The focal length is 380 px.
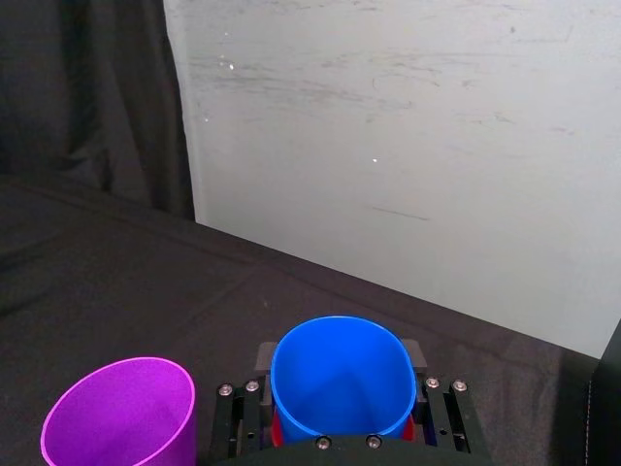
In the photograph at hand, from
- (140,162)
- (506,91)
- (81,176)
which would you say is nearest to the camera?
(506,91)

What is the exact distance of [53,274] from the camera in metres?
0.413

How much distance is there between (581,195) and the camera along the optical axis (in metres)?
0.526

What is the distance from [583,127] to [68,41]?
2.778 feet

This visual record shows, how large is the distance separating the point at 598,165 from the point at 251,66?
0.590 meters

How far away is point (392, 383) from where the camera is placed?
0.171 metres

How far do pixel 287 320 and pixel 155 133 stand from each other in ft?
2.099

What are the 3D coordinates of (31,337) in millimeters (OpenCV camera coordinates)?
(-244, 85, 327)

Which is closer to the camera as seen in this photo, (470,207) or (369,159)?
(470,207)

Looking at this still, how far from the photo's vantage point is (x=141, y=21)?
0.730 metres

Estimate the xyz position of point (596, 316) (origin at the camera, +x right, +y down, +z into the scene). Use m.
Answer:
(0.431, 0.119, 0.578)

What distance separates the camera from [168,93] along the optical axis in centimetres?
79.5

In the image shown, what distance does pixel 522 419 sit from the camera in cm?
26.5

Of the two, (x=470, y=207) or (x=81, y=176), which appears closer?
(x=470, y=207)

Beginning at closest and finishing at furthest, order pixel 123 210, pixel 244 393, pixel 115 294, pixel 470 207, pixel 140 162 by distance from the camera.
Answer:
pixel 244 393, pixel 115 294, pixel 123 210, pixel 470 207, pixel 140 162

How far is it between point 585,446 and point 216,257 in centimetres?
37.3

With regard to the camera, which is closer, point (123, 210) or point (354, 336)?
point (354, 336)

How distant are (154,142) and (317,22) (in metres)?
0.430

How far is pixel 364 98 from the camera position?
0.635m

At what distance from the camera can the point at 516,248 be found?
0.598 meters

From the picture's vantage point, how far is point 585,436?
252mm

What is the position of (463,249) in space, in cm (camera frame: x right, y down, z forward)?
(25.2, 1.7, 64.5)

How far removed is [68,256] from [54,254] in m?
0.018
